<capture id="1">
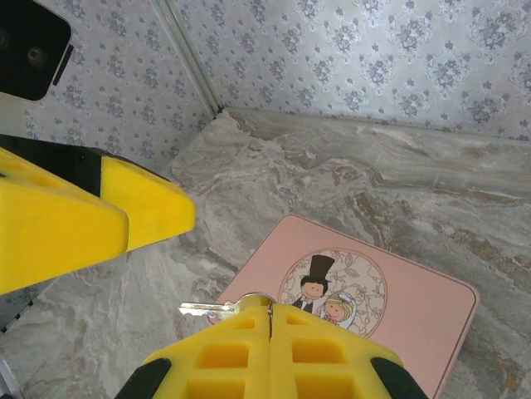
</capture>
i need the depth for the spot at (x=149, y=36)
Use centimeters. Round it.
74

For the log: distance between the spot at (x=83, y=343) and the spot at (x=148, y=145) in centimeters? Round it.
47

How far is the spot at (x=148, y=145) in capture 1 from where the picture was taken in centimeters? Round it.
81

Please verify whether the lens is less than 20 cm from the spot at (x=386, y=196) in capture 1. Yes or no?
no

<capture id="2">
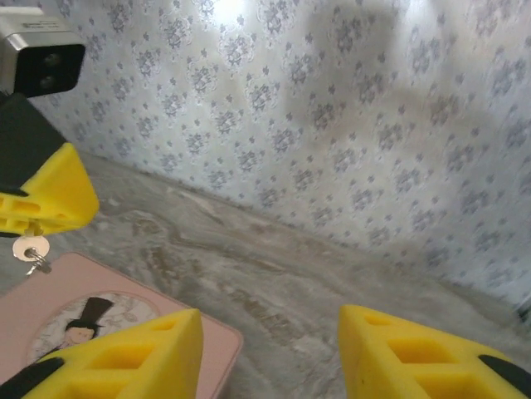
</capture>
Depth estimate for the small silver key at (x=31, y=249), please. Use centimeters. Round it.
13

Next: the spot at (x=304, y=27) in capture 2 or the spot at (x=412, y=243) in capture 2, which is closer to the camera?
spot at (x=304, y=27) in capture 2

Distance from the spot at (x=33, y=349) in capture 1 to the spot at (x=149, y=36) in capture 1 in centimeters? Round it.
67

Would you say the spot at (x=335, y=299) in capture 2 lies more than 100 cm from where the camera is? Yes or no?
no

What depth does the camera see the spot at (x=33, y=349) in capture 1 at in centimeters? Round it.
55

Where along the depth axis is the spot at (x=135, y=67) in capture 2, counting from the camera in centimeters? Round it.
61

